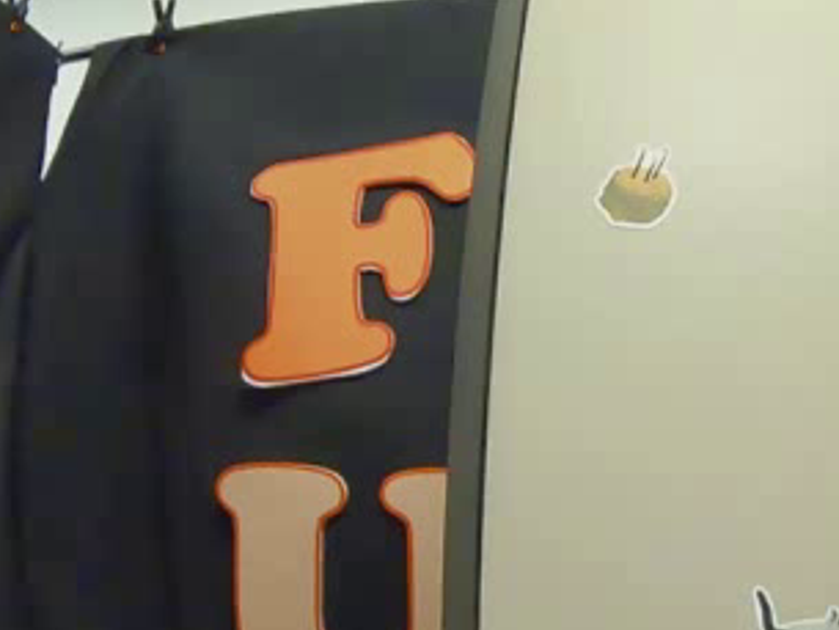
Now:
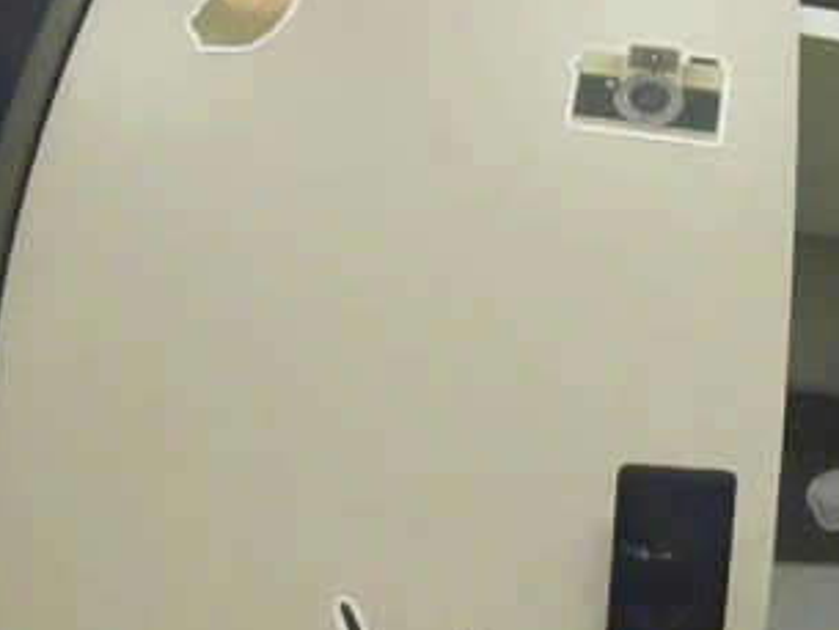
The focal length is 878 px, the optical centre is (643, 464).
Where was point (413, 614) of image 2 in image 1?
[804, 597]
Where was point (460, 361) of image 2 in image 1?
[824, 439]
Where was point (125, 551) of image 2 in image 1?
[602, 570]
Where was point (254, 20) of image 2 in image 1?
[647, 204]
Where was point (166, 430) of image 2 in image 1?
[632, 488]
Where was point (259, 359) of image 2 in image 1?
[695, 440]
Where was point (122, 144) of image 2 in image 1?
[564, 291]
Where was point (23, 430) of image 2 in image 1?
[513, 491]
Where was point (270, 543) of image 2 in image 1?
[710, 557]
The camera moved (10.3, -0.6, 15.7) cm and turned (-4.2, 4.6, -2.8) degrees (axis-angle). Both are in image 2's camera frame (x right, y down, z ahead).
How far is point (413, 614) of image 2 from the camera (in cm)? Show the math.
Match in image 1: (804, 597)
Lens distortion: too large to triangulate
Depth by eye ~ 23.8 cm
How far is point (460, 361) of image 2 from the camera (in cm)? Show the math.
Match in image 1: (824, 439)
Lens distortion: too large to triangulate
Depth by eye ~ 23.9 cm
